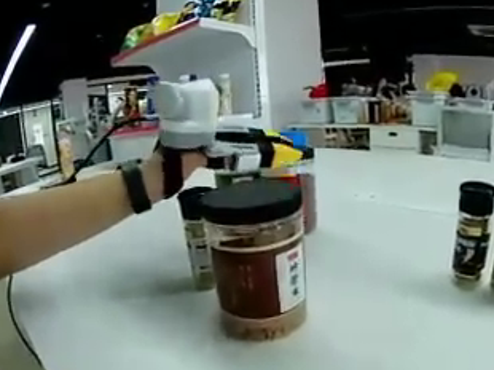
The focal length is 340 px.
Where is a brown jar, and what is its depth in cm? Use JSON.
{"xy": [254, 217], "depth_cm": 24.1}
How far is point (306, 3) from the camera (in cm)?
317.3
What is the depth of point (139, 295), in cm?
35.7
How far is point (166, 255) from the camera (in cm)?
45.7
